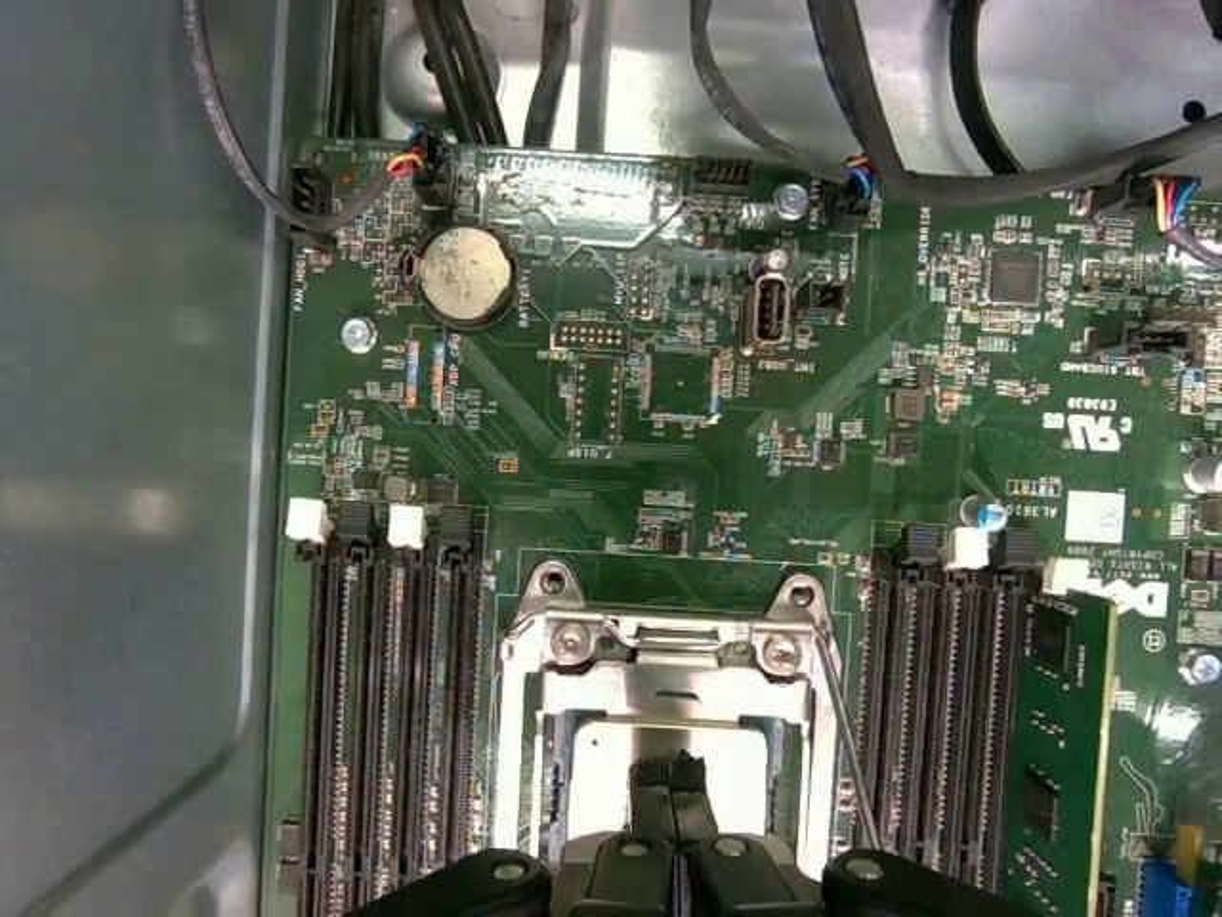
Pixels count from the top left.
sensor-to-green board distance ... 16.9 cm.
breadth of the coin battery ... 2.2 cm.
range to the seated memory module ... 14.6 cm.
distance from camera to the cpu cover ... 16.4 cm.
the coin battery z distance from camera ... 16.2 cm.
